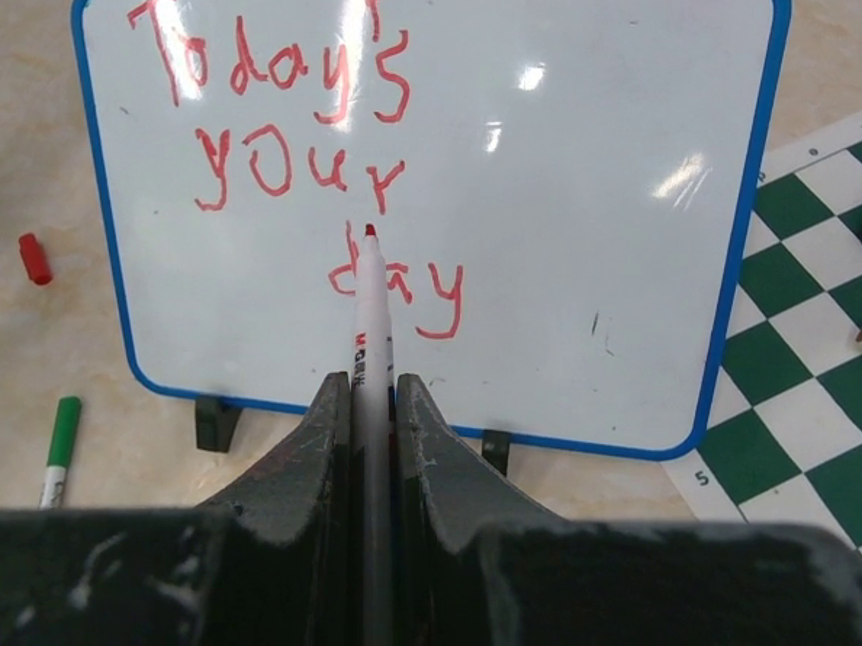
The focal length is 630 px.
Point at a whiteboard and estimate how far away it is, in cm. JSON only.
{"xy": [531, 100], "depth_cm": 24.8}
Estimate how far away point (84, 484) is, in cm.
35.4
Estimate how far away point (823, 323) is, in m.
0.333
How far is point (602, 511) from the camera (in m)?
0.307
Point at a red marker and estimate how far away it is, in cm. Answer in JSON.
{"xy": [32, 250], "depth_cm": 43.3}
